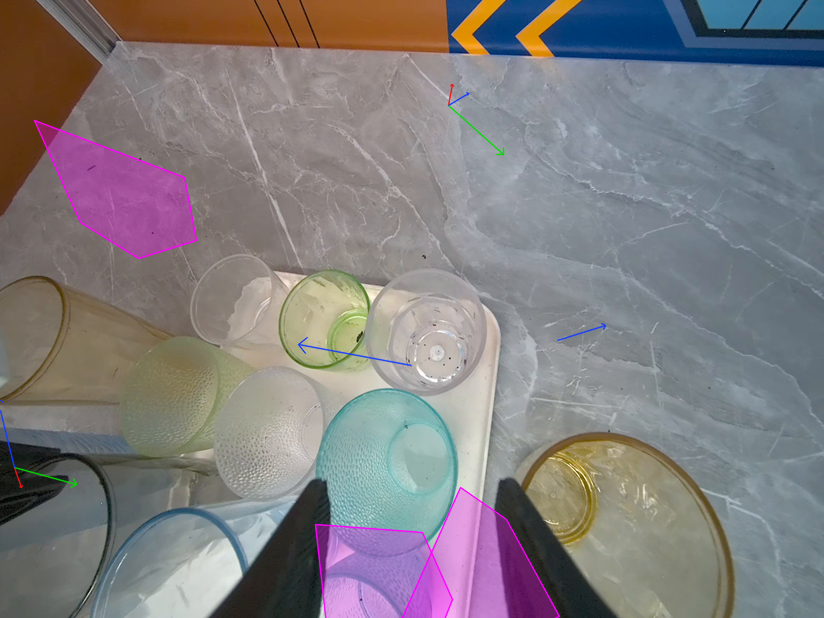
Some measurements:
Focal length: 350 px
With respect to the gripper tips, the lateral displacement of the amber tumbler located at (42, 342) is 256 mm to the left.
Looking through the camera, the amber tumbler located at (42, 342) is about 239 mm away.
